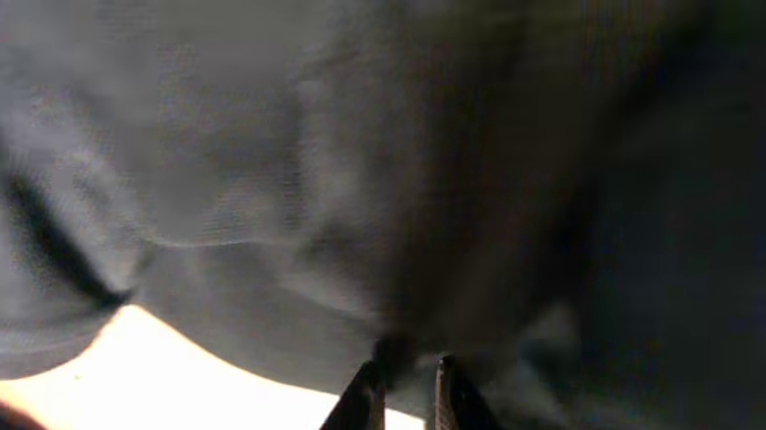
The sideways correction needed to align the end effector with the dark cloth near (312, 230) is 18 mm to the left.
